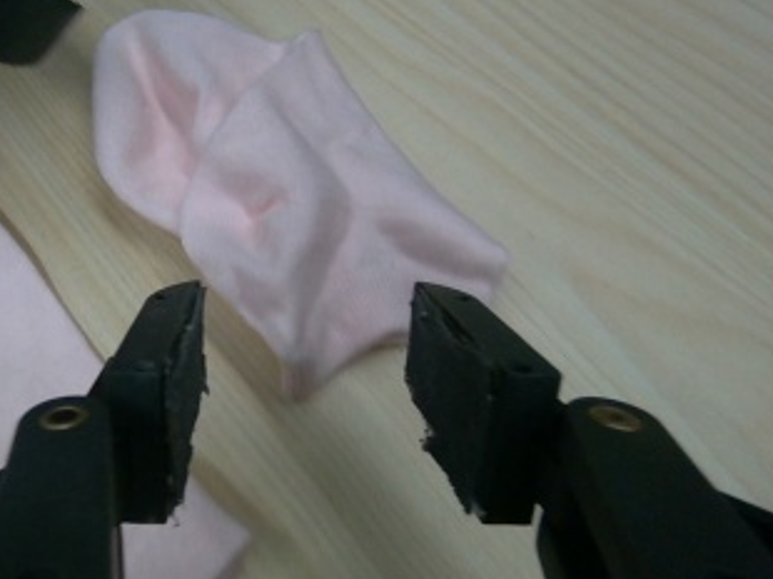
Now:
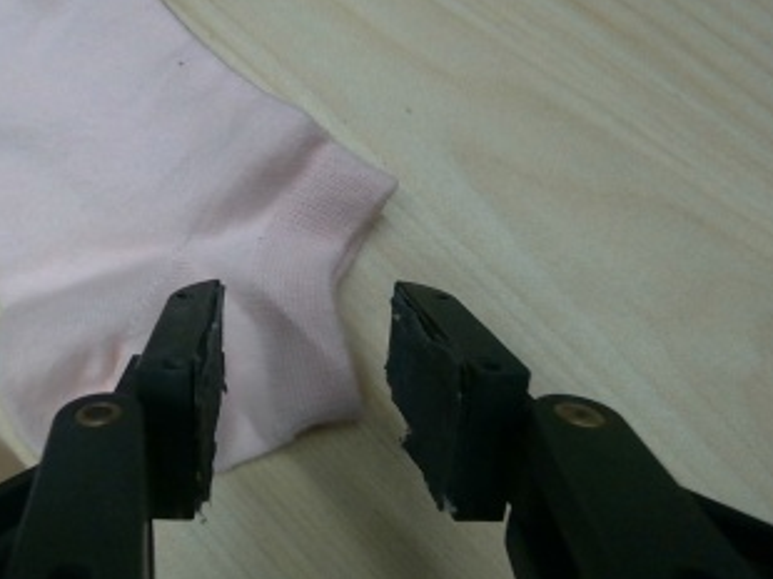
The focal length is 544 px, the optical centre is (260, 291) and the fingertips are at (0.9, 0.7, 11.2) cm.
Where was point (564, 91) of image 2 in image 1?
[659, 231]
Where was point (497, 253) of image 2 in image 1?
[606, 359]
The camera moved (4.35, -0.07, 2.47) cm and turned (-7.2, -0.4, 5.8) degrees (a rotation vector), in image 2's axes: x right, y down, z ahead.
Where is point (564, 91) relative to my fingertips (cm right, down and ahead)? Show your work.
Same point in image 1: (659, 231)
Lens distortion: small
Corrected for the turn = (659, 231) rotated by (7.2, 0.4, -5.8) degrees = (664, 118)
Parallax in x = 664 - 564 = 100 px
Pixels from centre = 664 - 260 = 404 px
Depth = (focal length · move right - pixels from centre · move ahead) / parallax = (544 · 4.35 - 404 · 2.47) / 100 = (2366.4 - 997.88) / 100 = 1368.52 / 100 = 13.7 cm
Right of the camera = (x - centre x) · depth / focal length = (564 - 260) · 13.7 / 544 = 7.7 cm
Down from the camera = (y - centre y) · depth / focal length = (91 - 291) · 13.7 / 544 = -5.0 cm
From the fingertips = (right, down, depth) - fingertips = (7.7, -5.0, 13.7) - (0.9, 0.7, 11.2) = (6.8, -5.7, 2.5) cm
Between the fingers? no
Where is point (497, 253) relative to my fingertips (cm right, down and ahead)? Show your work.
Same point in image 1: (606, 359)
Lens distortion: small
Corrected for the turn = (606, 359) rotated by (7.2, 0.4, -5.8) degrees = (612, 255)
Parallax in x = 612 - 497 = 115 px
Pixels from centre = 612 - 260 = 352 px
Depth = (focal length · move right - pixels from centre · move ahead) / parallax = (544 · 4.35 - 352 · 2.47) / 115 = (2366.4 - 869.44) / 115 = 1496.96 / 115 = 13.0 cm
Right of the camera = (x - centre x) · depth / focal length = (497 - 260) · 13.0 / 544 = 5.7 cm
Down from the camera = (y - centre y) · depth / focal length = (253 - 291) · 13.0 / 544 = -0.9 cm
From the fingertips = (right, down, depth) - fingertips = (5.7, -0.9, 13.0) - (0.9, 0.7, 11.2) = (4.8, -1.6, 1.8) cm
Between the fingers? no
